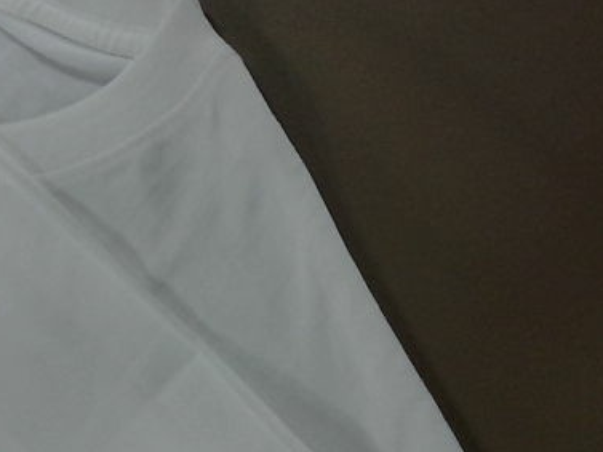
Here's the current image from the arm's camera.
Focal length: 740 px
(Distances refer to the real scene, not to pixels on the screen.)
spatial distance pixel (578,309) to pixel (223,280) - 4.1 inches
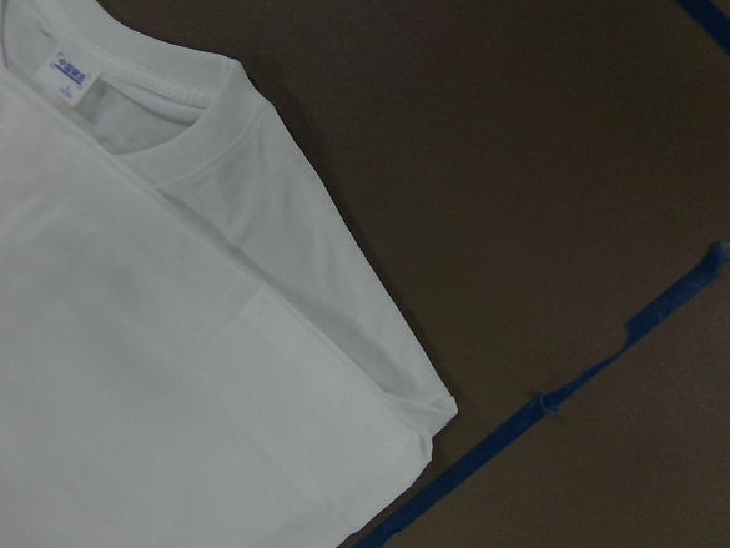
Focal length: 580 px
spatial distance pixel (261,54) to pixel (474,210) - 5.3 inches
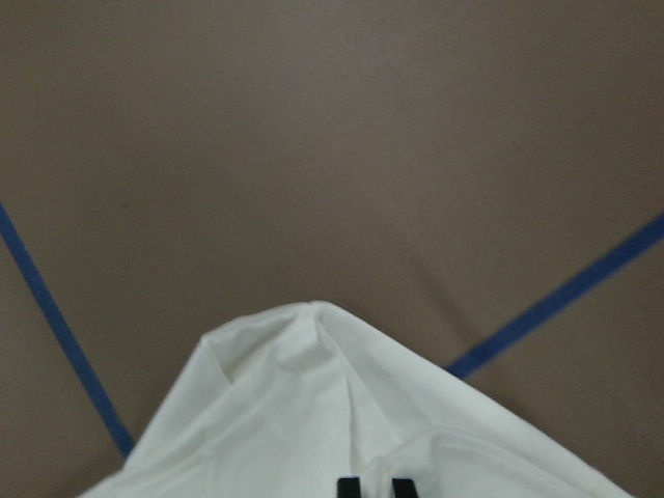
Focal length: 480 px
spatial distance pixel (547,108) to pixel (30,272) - 12.8 inches
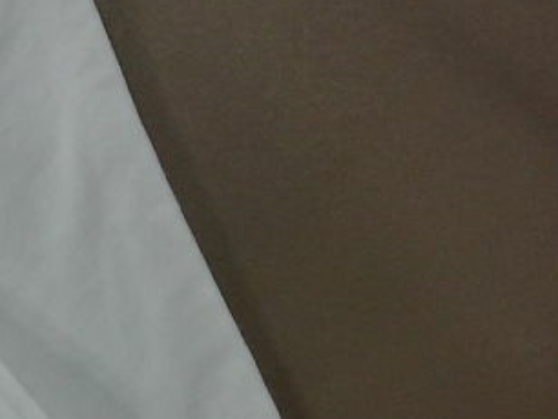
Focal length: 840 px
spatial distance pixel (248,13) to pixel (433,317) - 2.7 inches
